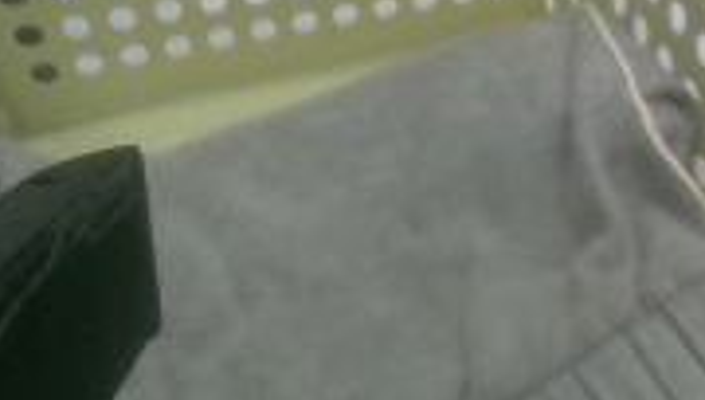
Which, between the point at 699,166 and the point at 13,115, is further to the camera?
the point at 13,115

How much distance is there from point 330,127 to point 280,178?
0.023 metres

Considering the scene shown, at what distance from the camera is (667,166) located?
0.205 metres

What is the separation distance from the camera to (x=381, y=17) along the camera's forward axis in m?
0.306

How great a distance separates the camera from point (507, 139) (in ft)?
0.783

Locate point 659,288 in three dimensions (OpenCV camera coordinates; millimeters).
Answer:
(70, 20, 189)

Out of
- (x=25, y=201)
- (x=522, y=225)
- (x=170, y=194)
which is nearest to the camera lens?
(x=25, y=201)

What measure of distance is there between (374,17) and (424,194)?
0.093 metres

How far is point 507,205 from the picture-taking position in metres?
0.232

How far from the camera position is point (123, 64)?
0.295 meters

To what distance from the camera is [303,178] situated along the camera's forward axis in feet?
0.835

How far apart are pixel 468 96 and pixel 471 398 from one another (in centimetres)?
9.5

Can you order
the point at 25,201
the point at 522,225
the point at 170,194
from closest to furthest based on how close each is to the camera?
the point at 25,201, the point at 522,225, the point at 170,194

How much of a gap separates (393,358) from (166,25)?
0.145 m

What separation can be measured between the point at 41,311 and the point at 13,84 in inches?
9.28

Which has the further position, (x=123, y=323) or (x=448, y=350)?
(x=448, y=350)

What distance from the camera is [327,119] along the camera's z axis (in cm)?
26.4

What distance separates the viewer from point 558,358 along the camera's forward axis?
189mm

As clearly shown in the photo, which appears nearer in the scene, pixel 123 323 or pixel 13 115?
pixel 123 323

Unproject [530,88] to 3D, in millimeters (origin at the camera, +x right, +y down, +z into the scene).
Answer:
(53, -33, 244)

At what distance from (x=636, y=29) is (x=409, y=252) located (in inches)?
3.78

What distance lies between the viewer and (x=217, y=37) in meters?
0.299

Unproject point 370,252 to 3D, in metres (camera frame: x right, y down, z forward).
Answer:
(0.005, 0.014, 0.233)
